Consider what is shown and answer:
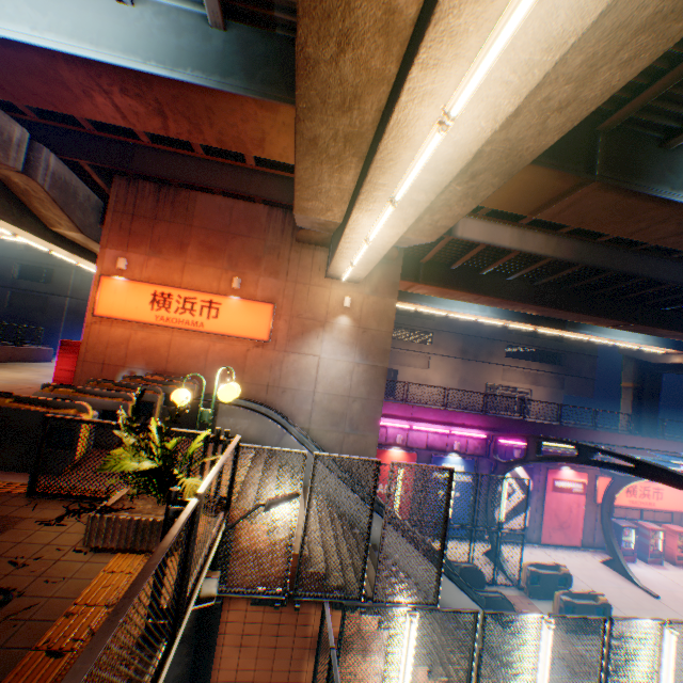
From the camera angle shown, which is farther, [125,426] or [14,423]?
[14,423]

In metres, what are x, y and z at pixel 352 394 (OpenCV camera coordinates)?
(0.48, 2.26, 14.63)

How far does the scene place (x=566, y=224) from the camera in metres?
10.1

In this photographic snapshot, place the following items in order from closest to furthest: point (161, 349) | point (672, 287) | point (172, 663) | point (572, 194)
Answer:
point (172, 663) < point (572, 194) < point (161, 349) < point (672, 287)

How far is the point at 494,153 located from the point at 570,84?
1613 millimetres

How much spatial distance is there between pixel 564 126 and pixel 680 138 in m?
5.15

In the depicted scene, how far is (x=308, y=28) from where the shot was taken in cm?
441

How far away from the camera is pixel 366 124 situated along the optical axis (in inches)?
236

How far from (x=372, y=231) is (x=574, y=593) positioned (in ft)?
52.0

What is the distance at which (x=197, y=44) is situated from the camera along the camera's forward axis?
22.3ft

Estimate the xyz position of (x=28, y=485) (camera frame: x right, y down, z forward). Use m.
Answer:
(-4.93, 2.26, 5.38)

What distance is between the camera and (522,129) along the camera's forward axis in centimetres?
559

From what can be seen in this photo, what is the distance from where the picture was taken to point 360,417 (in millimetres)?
14633

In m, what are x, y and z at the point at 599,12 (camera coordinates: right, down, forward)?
(2.42, -3.09, 3.20)

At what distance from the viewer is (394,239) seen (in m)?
9.36

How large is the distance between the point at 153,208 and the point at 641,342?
34.7 metres

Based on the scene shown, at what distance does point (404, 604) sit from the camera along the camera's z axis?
5887mm

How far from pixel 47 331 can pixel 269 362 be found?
34.6 m

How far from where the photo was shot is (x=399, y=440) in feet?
61.4

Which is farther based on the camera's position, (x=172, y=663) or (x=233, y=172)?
(x=233, y=172)

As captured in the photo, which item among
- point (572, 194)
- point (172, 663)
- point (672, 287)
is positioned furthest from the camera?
point (672, 287)

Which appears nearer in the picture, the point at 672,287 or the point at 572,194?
the point at 572,194

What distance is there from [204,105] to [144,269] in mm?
8357
